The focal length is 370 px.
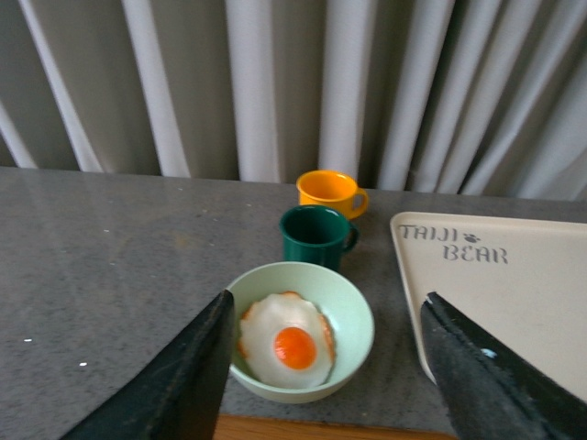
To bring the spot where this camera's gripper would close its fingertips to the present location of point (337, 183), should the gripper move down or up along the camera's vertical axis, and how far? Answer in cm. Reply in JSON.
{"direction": "up", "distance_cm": 7.8}

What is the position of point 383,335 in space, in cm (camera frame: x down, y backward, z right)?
(10.5, -35.0, 8.7)

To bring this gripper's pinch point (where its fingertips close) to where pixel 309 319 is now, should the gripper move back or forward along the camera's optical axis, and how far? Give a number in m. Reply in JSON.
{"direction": "forward", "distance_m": 0.232}

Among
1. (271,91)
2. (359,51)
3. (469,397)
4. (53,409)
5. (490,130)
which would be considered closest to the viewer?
(469,397)

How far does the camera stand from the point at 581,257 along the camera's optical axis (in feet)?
1.499

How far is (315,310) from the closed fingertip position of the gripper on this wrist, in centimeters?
25.0

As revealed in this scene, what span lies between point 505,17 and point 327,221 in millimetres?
315

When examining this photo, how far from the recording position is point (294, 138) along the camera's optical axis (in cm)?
56.1

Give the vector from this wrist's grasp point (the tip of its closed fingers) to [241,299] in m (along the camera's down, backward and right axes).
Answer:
(0.044, -0.222, -0.054)

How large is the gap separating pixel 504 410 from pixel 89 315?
38.4cm

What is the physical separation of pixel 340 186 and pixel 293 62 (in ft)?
0.580

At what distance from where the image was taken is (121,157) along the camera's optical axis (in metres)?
0.604

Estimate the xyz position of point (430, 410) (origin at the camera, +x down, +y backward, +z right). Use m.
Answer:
(0.147, -0.289, 0.110)

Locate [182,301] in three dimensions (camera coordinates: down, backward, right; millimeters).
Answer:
(78, -378, -114)

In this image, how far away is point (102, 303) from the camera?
37.2 cm

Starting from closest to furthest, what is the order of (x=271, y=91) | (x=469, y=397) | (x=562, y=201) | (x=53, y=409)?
1. (x=469, y=397)
2. (x=53, y=409)
3. (x=271, y=91)
4. (x=562, y=201)

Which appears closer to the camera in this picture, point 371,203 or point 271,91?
point 271,91

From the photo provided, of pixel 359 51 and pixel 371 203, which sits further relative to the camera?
pixel 371 203

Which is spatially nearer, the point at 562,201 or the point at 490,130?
the point at 490,130

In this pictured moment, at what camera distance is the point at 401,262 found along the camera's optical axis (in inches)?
16.48

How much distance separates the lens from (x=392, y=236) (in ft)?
1.587

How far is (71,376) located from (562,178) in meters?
0.668

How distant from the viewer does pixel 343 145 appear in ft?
1.773

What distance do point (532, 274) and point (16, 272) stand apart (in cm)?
59.2

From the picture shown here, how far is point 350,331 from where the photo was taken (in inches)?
12.37

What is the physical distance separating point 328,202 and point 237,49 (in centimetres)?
23.1

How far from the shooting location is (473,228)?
1.644 ft
